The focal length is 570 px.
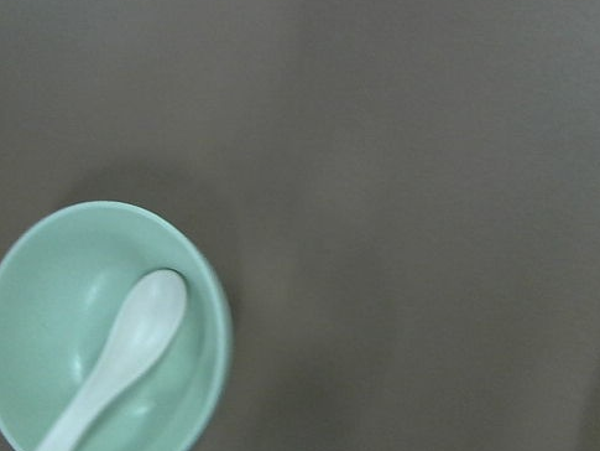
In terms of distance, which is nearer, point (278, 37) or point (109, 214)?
point (109, 214)

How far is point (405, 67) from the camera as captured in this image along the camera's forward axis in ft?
1.02

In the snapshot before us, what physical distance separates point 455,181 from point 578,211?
0.06 metres

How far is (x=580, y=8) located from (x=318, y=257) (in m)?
0.18

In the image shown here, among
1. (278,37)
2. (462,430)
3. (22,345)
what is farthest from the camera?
(278,37)

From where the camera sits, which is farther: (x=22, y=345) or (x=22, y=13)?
(x=22, y=13)

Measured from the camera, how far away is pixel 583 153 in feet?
0.94

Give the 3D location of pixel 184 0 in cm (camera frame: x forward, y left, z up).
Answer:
(34.6, 7.1, 13.8)

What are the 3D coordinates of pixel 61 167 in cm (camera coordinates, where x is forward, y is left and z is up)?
(35.3, 15.0, 3.6)

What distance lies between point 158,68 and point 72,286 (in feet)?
0.46

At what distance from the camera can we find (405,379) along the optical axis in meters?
0.29

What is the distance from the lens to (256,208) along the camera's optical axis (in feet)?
1.05

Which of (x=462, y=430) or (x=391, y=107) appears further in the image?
(x=391, y=107)

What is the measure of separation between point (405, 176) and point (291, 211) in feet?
0.21

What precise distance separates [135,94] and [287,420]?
0.690ft

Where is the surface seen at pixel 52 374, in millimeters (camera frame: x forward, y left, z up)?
(311, 136, -82)

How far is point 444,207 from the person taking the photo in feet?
0.97

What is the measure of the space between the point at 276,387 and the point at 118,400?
0.09m

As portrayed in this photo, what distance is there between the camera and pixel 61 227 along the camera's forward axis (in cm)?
29.0

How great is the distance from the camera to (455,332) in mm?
289

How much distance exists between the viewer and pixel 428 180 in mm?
300

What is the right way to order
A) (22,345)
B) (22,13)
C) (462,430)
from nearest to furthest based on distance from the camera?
(462,430), (22,345), (22,13)

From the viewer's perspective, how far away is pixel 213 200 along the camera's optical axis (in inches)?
12.86
